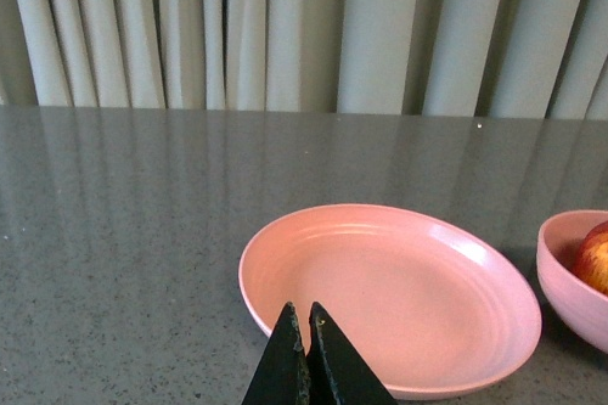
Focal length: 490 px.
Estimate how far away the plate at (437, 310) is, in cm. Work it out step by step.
Physical size ~ 19.1 cm
Edge pixels: (259, 231), (526, 361)
Size in pixels = sqrt((526 - 259)**2 + (361 - 231)**2) = 297 px
Distance = focal length * physical size / size in pixels = 490 * 19.1 / 297 = 31.5 cm
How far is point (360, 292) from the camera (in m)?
0.349
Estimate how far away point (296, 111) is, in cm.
72.4
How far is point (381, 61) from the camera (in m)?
0.676
